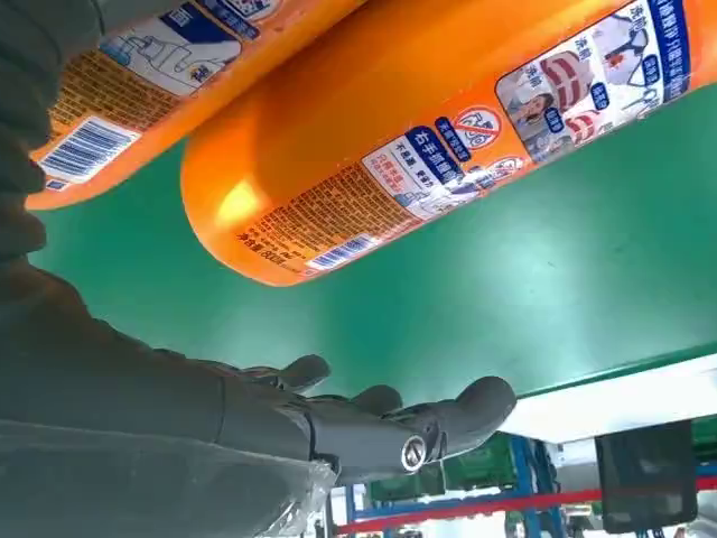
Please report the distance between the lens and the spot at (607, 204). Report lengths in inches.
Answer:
Looks like 10.6 in.
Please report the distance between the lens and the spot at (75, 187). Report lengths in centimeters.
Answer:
16.4 cm from the camera.
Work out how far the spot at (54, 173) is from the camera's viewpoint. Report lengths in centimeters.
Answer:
Somewhere near 15.2 cm.
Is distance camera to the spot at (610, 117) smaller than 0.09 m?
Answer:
no
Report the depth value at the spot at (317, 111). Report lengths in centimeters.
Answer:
Approximately 14.9 cm.
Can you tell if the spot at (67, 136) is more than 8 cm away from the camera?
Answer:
yes
